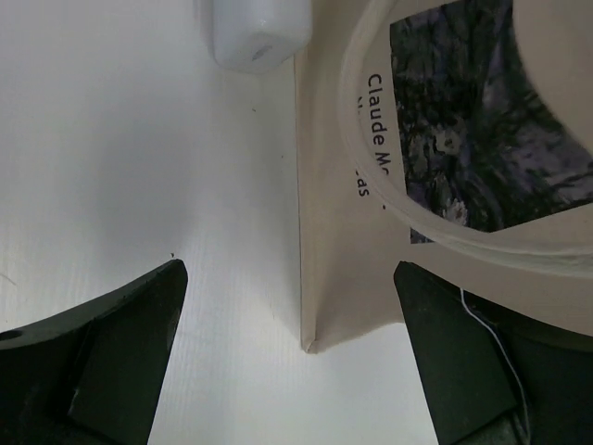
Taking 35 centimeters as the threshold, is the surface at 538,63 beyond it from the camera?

no

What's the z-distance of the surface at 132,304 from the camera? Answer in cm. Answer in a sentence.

The surface at 132,304 sits about 10.0 centimeters away.

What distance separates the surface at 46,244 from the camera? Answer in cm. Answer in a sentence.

That's 21.9 centimeters.

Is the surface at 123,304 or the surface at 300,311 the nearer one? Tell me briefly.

The surface at 123,304, it seems.

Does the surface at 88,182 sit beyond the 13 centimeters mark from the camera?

yes

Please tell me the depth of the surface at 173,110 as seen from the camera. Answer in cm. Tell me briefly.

Roughly 25.9 centimeters.

